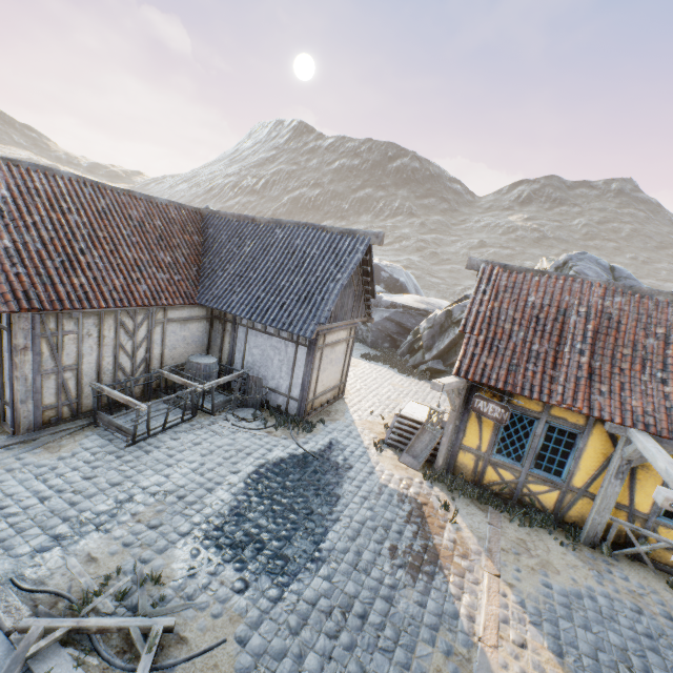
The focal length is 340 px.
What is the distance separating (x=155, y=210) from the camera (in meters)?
11.5

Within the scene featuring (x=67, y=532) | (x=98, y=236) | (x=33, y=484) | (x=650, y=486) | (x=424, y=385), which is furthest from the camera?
(x=424, y=385)

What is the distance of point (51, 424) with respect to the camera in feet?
26.1

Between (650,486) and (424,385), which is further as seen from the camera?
(424,385)

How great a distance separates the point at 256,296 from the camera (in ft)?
33.9

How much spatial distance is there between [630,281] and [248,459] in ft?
58.7

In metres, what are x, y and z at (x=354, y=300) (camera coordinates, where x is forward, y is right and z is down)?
(11.78, 0.64, -1.27)

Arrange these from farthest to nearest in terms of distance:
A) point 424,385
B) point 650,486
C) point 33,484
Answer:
point 424,385, point 650,486, point 33,484

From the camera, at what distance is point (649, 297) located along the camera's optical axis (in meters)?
8.27

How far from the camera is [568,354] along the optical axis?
778cm

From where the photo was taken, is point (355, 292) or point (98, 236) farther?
point (355, 292)

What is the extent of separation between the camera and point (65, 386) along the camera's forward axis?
805cm

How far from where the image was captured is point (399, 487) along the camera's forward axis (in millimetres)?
8312

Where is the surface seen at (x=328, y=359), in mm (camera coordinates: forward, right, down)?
(11117, -261, 747)

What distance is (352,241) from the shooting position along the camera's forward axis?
1059 centimetres

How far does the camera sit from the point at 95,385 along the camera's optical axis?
845cm

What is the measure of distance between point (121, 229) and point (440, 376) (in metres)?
14.6

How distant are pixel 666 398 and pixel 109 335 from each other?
12.9m

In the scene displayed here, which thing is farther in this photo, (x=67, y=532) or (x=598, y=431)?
(x=598, y=431)

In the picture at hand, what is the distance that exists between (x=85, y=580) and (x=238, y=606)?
7.29 feet

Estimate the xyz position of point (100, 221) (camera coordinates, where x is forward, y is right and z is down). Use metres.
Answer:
(9.43, -6.62, -3.23)

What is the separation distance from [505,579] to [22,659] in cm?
715

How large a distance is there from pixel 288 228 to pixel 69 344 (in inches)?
278
